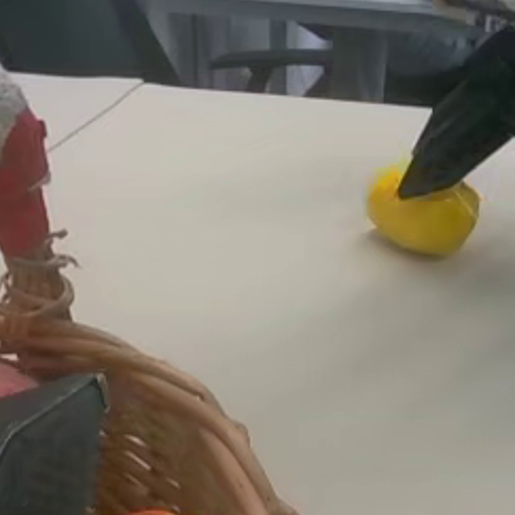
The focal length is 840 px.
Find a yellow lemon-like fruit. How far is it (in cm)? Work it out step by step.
Position in the image: (431, 225)
Opposite edges: (370, 197), (473, 228)
Size in pixels = sqrt((473 - 370)**2 + (228 - 197)**2) = 108 px
Real size ~ 5.9 cm
Distance from the camera = focal length * real size / size in pixels = 840 * 5.9 / 108 = 45.9 cm
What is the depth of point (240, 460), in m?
0.172
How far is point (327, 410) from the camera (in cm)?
33.9
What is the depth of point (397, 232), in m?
0.458
